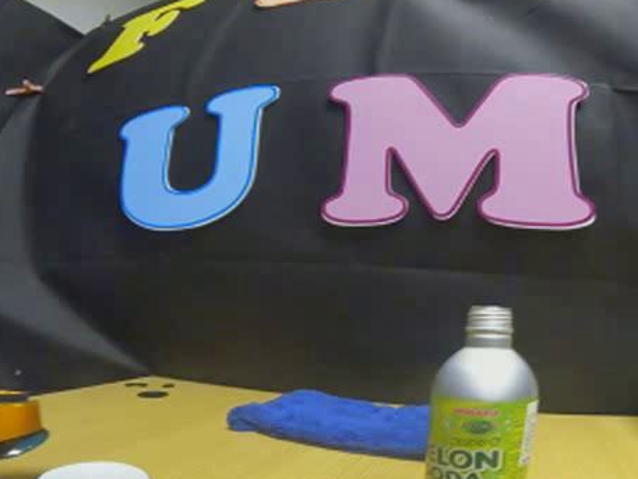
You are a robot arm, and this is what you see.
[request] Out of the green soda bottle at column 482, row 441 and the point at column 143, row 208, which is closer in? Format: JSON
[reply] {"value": "green soda bottle at column 482, row 441"}
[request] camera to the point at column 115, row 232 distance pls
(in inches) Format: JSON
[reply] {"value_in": 29.0}
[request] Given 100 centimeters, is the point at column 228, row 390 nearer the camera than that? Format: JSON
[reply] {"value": true}
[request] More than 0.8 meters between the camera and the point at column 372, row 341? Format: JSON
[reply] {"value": false}
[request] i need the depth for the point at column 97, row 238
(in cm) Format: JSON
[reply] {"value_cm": 74.9}
